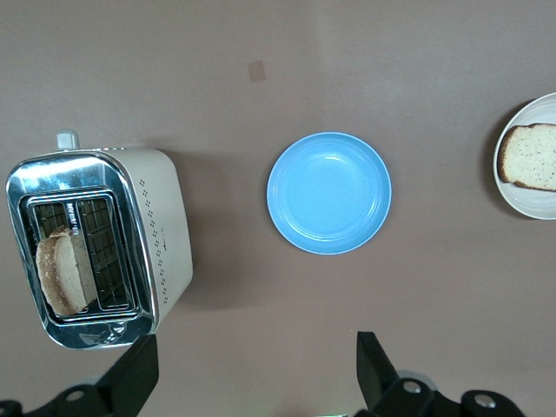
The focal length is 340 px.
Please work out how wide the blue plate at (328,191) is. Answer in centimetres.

I'd estimate 20 cm.

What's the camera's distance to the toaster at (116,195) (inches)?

It's roughly 15 in from the lens.

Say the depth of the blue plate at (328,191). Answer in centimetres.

About 55 cm.

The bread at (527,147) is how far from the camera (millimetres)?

The camera is 522 mm from the bread at (527,147).

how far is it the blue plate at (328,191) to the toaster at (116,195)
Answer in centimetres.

Straight line: 31 cm.

